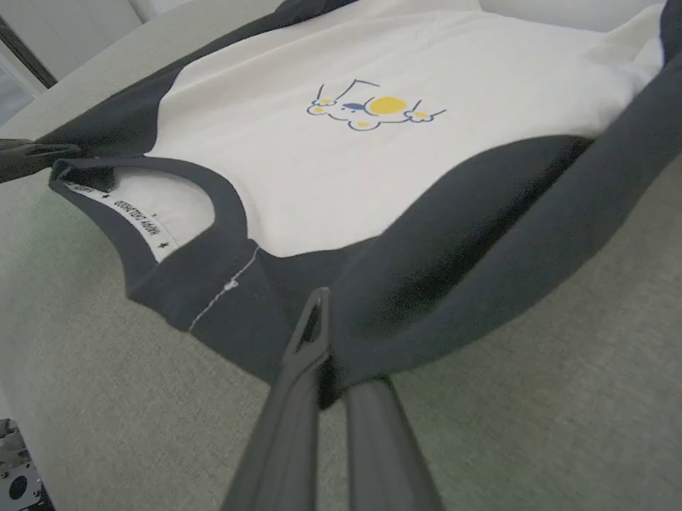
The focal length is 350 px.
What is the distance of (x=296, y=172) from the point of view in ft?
0.729

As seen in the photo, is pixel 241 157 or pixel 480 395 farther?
pixel 241 157

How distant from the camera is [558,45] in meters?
0.243

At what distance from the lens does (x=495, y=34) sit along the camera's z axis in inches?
10.64

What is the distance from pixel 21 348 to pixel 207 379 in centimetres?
13.5

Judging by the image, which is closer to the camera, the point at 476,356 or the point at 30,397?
the point at 476,356

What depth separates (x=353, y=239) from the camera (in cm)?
18.3

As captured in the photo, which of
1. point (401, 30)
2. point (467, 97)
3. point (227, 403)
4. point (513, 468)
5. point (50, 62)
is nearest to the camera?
point (513, 468)

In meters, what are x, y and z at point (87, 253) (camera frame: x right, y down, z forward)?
(-0.173, -0.001, 0.231)

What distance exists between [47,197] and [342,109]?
254mm

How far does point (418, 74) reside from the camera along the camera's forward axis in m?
0.261

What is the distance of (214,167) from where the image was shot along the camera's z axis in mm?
237

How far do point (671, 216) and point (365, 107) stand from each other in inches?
7.32

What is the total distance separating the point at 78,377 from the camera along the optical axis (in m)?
0.182

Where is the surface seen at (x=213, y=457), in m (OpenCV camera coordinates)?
(-0.054, 0.086, 0.147)

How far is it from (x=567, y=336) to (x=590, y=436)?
37 millimetres

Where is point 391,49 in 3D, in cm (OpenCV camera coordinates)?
(4.2, -17.1, 28.8)

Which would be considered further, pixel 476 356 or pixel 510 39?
pixel 510 39

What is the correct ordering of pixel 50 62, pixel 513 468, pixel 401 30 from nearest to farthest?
pixel 513 468
pixel 401 30
pixel 50 62

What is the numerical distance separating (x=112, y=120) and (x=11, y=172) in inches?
2.90

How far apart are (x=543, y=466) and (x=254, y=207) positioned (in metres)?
0.182

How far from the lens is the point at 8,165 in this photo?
20.7 cm

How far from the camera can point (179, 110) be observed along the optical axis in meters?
0.264
